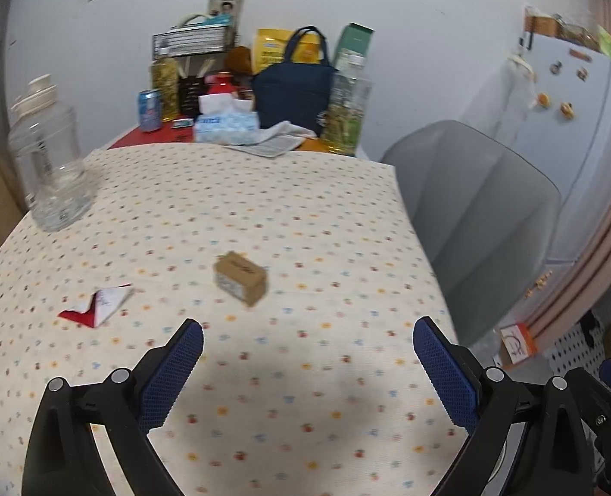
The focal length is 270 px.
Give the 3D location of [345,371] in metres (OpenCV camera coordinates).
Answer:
(0.035, 0.108, 0.213)

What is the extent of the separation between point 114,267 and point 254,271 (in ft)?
0.572

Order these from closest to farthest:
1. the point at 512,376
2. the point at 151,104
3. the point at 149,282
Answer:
the point at 149,282 → the point at 151,104 → the point at 512,376

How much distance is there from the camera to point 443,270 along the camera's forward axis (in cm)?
59.4

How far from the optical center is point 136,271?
0.823 feet

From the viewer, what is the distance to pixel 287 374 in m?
0.204

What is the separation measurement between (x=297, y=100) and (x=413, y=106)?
583mm

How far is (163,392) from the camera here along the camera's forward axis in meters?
0.068

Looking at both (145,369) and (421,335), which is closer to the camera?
(145,369)

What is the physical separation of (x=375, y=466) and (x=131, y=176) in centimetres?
53.4

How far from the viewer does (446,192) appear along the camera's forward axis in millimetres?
574

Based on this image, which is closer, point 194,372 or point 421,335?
point 421,335

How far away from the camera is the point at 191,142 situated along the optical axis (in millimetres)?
532

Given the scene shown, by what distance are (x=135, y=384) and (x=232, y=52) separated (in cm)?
94.2

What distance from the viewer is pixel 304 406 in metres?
0.185

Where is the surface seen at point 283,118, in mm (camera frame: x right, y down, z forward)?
(-54, -313, 588)

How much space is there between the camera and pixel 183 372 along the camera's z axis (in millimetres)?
85

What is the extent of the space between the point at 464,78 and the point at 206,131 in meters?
1.007

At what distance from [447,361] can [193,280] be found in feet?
0.804

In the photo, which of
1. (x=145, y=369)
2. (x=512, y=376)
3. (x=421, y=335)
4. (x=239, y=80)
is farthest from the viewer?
(x=512, y=376)

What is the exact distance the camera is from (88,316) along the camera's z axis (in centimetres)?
18.9

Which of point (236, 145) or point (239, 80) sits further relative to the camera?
point (239, 80)

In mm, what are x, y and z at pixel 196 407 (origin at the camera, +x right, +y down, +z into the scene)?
(-85, 125, 168)
